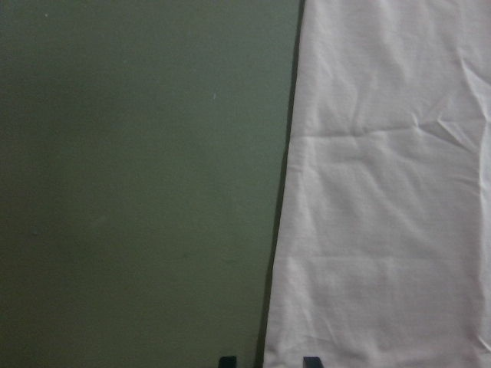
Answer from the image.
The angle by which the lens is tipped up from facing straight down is 11°.
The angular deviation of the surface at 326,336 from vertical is 90°.
